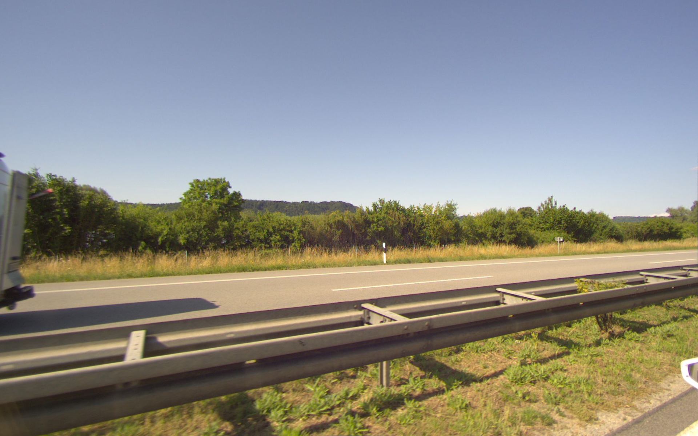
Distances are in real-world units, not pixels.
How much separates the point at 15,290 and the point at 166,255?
1.97m

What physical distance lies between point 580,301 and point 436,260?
13.3m

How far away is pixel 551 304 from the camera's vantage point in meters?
4.14

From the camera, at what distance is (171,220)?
631cm

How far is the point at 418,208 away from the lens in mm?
34285

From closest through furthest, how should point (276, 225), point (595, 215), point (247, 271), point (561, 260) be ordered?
point (247, 271), point (561, 260), point (276, 225), point (595, 215)

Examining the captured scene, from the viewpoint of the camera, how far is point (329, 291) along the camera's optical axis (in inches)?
327

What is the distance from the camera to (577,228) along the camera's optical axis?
4327 cm

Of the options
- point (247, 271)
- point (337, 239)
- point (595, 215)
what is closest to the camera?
point (247, 271)

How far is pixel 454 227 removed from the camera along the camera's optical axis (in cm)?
3576

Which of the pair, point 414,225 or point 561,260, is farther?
point 414,225

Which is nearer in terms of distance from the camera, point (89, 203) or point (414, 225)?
point (89, 203)

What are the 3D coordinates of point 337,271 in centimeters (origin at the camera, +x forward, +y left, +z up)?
(1256, 51, -173)

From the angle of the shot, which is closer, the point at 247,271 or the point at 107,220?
the point at 107,220

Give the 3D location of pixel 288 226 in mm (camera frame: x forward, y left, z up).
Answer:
(26258, 4644, -377)

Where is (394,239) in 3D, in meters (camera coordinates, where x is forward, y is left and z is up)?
(30.60, -3.63, -1.57)

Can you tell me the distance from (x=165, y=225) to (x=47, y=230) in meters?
1.57

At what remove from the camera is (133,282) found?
18.8 feet

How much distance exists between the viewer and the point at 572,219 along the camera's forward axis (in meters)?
41.9

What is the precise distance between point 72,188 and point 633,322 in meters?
8.61

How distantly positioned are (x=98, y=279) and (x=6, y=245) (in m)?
1.18

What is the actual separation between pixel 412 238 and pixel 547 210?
2101cm

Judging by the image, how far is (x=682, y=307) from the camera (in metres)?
6.38
